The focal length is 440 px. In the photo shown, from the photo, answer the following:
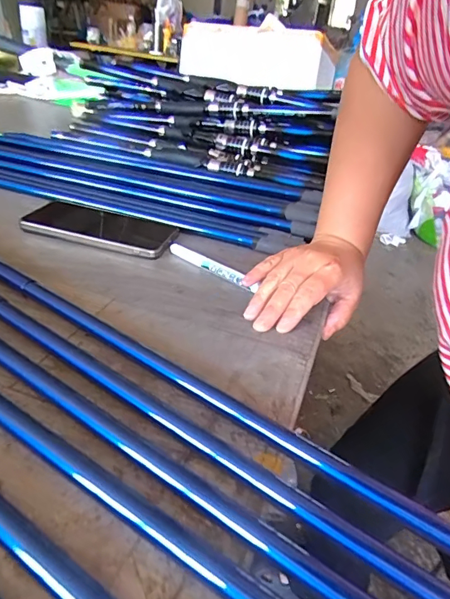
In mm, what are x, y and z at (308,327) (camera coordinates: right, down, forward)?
(73, 24, 384)

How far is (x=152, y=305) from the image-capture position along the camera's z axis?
1.270ft

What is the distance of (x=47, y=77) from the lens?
1.24 m

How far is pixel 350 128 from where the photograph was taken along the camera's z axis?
0.44m

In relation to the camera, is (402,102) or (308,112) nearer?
(402,102)

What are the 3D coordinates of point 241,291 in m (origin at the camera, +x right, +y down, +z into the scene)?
(0.016, -0.007, 0.423)

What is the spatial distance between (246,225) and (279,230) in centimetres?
4.0

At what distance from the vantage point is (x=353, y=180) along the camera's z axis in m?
0.44

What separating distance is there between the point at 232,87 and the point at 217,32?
0.872ft

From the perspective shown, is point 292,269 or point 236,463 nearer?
point 236,463

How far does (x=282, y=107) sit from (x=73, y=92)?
2.197 feet

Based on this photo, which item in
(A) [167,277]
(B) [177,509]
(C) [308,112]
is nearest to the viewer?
(B) [177,509]

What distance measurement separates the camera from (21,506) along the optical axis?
0.22m

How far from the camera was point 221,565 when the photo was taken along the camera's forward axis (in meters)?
0.21

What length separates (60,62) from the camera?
1.28 m

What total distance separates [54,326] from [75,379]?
68mm

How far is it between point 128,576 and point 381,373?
59.82 inches

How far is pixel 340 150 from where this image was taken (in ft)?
1.47

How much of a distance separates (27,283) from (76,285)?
0.140 feet

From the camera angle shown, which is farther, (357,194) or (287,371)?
(357,194)

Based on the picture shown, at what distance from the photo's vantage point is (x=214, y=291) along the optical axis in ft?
1.38

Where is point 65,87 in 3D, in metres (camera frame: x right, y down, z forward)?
(-0.423, -0.564, 1.183)

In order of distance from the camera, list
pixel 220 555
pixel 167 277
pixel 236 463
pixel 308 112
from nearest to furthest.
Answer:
pixel 220 555
pixel 236 463
pixel 167 277
pixel 308 112
